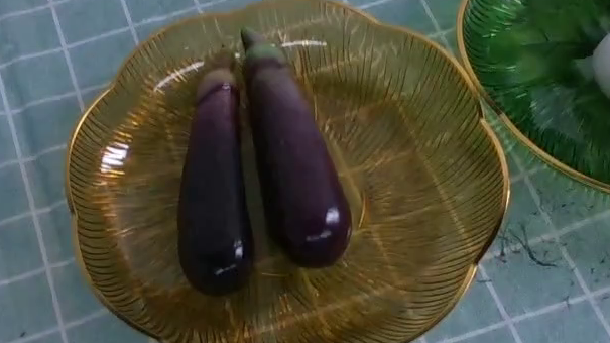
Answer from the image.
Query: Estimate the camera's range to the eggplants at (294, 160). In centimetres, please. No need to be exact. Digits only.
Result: 51
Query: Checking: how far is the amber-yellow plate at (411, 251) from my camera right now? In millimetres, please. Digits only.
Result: 524
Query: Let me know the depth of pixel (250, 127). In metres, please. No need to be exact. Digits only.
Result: 0.56
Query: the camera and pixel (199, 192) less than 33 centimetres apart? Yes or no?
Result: no
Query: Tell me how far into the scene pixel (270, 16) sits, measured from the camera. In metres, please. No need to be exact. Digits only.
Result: 0.58
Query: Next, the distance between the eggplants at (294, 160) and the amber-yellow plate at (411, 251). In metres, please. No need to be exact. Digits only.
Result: 0.09
